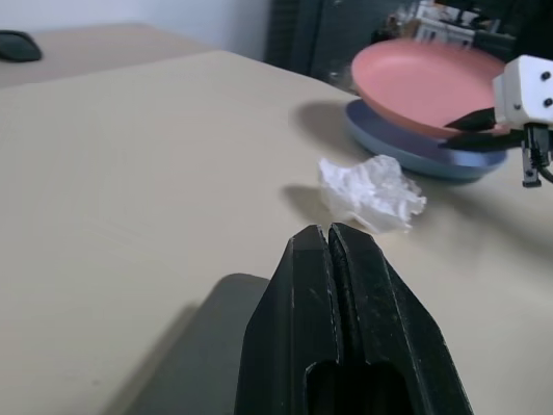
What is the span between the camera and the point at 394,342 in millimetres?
60

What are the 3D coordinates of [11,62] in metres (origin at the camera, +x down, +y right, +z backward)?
(-0.178, -0.325, -0.505)

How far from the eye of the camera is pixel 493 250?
0.325 m

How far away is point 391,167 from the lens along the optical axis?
325mm

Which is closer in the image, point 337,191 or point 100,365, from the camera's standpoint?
point 100,365

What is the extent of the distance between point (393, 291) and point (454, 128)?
0.346m

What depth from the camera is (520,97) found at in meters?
0.283

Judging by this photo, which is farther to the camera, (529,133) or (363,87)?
(363,87)

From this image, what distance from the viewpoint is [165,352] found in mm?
197

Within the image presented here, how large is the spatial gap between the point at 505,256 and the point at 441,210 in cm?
6.7

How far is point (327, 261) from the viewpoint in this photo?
0.078m

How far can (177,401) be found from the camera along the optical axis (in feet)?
0.581

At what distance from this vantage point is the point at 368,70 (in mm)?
458

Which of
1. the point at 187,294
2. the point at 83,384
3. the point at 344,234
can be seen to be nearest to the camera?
the point at 344,234

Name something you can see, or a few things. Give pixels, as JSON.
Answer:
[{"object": "light blue plate", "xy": [423, 158]}]

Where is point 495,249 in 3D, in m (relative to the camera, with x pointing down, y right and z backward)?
(0.034, 0.177, -0.326)
